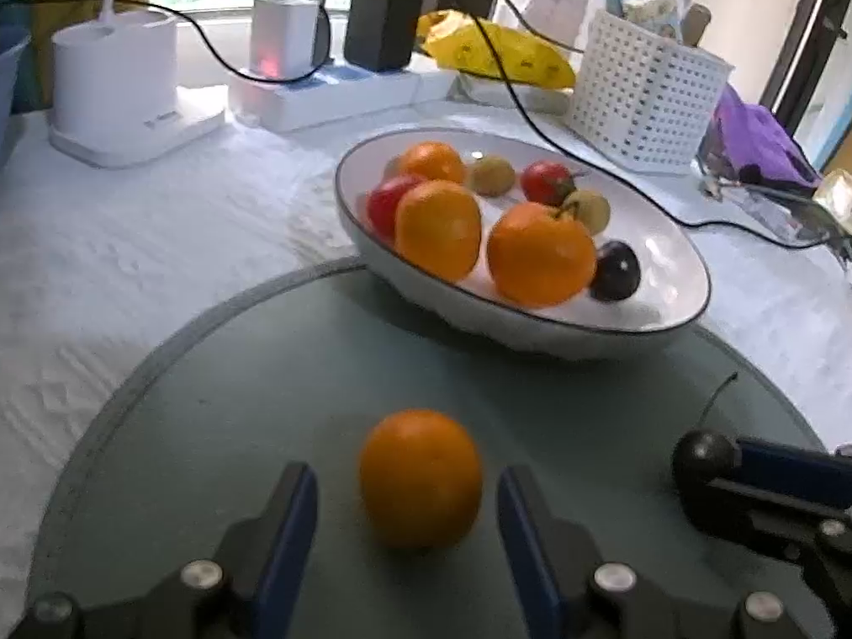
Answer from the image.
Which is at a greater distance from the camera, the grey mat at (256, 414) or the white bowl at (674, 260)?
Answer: the white bowl
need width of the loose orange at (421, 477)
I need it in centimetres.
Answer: roughly 3.0 cm
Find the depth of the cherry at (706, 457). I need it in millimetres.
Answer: roughly 145 mm
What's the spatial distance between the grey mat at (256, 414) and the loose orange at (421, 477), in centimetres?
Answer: roughly 6.2 cm
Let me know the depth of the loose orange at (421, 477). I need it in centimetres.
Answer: roughly 11.6 cm
